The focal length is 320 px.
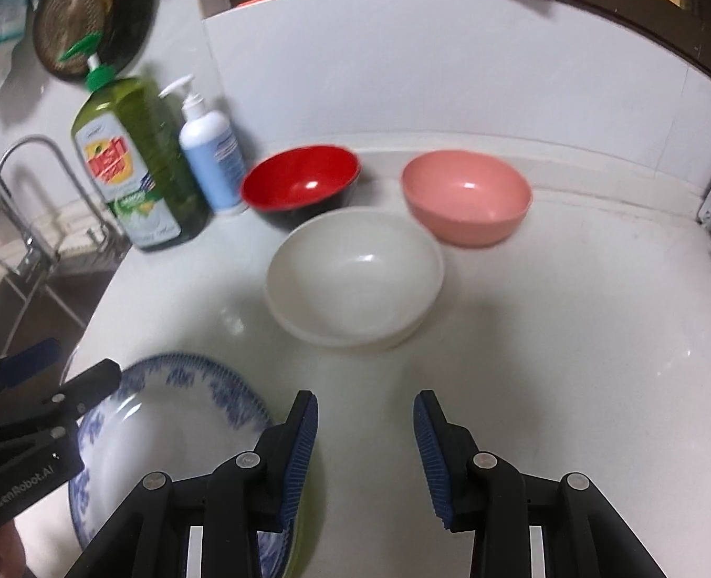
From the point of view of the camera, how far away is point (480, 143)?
316 mm

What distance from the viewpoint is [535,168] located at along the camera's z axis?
1.033ft

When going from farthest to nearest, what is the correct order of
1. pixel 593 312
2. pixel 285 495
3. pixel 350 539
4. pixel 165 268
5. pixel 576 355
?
pixel 165 268
pixel 593 312
pixel 576 355
pixel 350 539
pixel 285 495

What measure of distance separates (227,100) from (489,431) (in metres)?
0.403

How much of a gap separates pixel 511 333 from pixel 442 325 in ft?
0.178

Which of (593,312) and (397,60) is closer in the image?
(593,312)

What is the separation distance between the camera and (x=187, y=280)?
0.302m

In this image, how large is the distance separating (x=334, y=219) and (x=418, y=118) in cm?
16.4

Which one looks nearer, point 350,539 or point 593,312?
point 350,539

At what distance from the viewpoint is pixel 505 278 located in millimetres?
256

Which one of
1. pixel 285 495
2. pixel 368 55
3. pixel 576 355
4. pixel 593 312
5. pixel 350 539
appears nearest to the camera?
pixel 285 495

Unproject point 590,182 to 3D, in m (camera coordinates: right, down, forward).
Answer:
(0.287, -0.139, 0.307)

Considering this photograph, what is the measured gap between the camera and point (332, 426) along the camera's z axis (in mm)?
197

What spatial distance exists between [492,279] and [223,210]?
11.70 inches

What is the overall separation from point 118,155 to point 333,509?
350 millimetres

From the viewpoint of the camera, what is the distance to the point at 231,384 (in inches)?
7.74

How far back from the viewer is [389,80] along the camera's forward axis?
0.278 metres

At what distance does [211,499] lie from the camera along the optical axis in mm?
56

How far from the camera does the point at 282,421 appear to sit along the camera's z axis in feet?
0.662

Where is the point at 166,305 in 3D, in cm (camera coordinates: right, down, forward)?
(-19.0, 1.3, 28.5)

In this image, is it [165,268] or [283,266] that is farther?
[165,268]

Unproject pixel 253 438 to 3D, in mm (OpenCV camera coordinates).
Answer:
(-63, 89, 175)

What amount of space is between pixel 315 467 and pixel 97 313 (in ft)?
1.044
